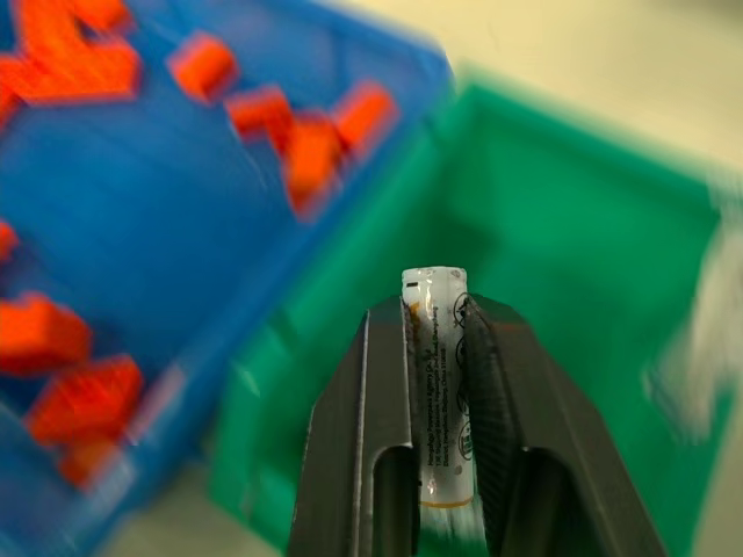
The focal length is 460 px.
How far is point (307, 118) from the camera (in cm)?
24.5
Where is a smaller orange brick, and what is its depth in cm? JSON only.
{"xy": [202, 66], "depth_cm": 25.9}
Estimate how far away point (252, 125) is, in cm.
24.5
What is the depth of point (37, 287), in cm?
21.5
